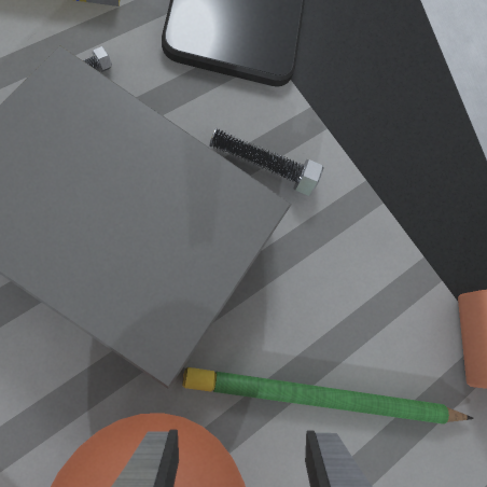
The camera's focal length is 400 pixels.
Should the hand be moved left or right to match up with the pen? right
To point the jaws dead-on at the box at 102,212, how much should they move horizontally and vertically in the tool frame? 52 millimeters to the left, 52 millimeters up
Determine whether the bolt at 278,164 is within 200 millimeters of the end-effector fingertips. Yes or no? yes
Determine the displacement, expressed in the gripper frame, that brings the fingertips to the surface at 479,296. 109 millimeters to the right, 10 millimeters up, 87 millimeters forward
